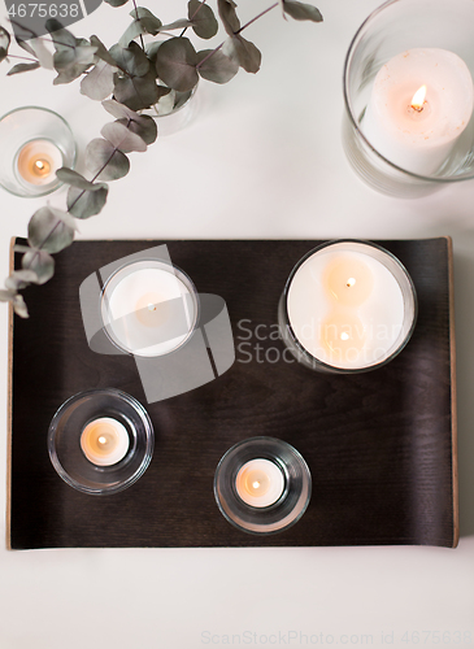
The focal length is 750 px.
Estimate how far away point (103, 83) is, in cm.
48.8
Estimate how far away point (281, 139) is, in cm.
62.1
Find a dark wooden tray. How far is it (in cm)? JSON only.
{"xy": [288, 401], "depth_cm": 59.5}
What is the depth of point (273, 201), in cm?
61.8
